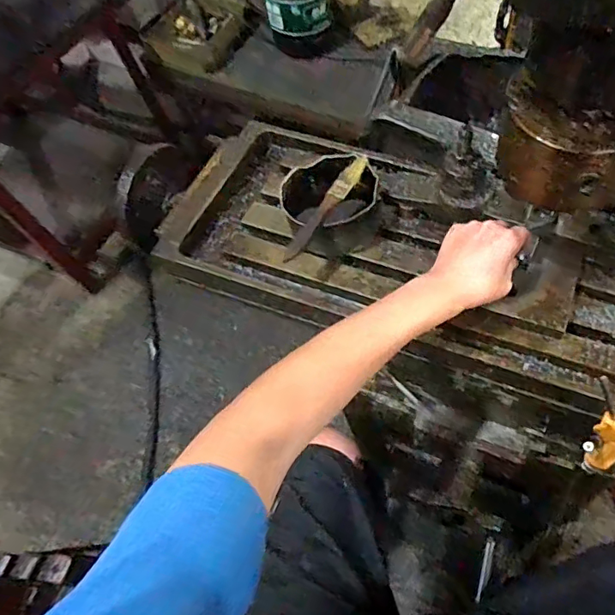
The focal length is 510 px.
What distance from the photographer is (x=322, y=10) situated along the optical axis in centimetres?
141.1

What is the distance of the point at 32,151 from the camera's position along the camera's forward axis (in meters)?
2.29

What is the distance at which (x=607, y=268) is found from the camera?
0.52 m

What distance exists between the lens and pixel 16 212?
1.74 meters

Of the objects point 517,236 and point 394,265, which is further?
point 394,265

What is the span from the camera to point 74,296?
1.81 metres

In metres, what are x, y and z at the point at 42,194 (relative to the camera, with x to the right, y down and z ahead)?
(-1.095, -0.490, 2.503)

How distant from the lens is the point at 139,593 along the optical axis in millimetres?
256

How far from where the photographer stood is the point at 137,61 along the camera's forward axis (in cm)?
169.1

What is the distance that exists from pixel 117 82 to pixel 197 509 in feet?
7.85

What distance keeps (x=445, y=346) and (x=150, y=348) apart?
1.26m

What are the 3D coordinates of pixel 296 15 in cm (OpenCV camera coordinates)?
(-1.2, -78.5, 140.8)

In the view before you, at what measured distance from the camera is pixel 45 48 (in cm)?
155.0

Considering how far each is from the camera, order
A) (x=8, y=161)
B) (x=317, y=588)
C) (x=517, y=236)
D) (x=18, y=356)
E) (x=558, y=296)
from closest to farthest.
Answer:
(x=517, y=236) → (x=558, y=296) → (x=317, y=588) → (x=18, y=356) → (x=8, y=161)

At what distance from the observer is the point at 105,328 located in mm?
1752

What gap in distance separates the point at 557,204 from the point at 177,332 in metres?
1.35

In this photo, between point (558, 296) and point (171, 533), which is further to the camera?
point (558, 296)

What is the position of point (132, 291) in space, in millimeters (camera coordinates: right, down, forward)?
(-537, -52, 1823)

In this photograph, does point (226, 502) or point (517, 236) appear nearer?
point (226, 502)

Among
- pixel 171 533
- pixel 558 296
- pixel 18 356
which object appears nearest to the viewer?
pixel 171 533

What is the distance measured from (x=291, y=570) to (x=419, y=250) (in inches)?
15.43

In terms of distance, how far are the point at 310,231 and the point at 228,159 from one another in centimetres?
22.5

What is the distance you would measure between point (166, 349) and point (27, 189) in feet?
4.19
